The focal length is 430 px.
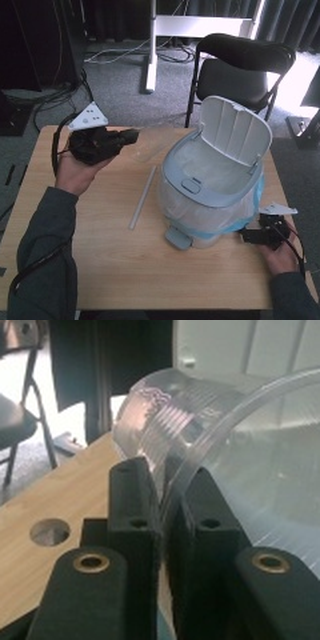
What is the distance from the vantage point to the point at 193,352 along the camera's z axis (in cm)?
25.0

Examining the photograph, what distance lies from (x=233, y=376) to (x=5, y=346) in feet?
2.43

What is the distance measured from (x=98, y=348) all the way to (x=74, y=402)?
22.9 centimetres

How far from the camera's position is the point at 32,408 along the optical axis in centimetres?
110.7

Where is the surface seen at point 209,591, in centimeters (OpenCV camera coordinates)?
(0.9, 2.1, 8.3)

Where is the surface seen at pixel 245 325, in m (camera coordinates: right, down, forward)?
(0.048, -0.088, 0.250)

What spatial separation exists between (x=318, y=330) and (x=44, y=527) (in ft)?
1.24

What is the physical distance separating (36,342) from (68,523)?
0.56 meters

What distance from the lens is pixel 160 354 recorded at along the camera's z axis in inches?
60.78

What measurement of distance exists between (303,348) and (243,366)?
0.129ft

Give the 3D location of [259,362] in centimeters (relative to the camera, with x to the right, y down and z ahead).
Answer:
(6.0, -7.1, 27.0)

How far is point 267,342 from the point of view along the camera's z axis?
263mm

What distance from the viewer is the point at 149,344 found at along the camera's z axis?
154.5 centimetres

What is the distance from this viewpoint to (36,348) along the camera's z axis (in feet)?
3.07

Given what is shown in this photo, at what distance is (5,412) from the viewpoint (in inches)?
41.07

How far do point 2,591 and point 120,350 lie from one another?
1248 mm

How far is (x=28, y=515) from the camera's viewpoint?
53.8 centimetres

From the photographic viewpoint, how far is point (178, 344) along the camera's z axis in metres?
0.24
